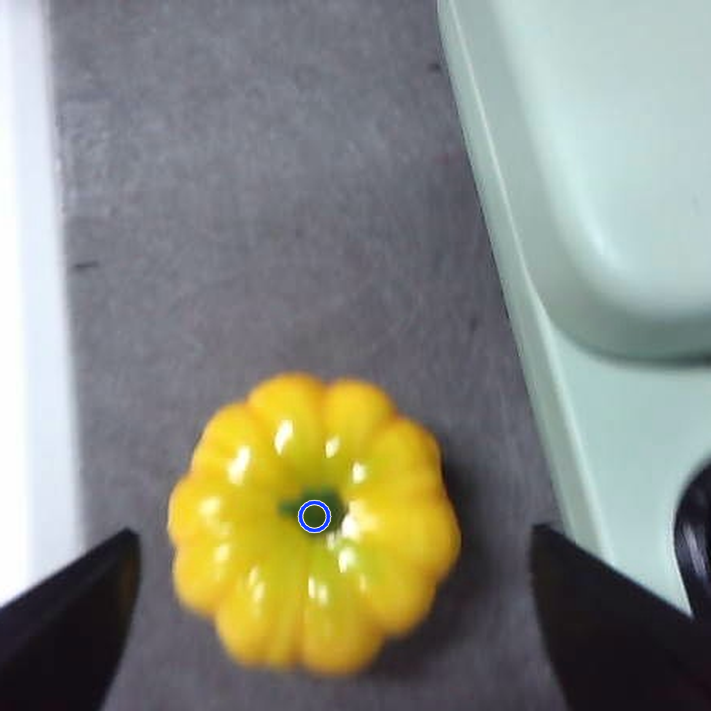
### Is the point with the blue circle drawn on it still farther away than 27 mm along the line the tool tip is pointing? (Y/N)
Y

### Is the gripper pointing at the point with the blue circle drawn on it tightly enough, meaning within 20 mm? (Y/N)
N

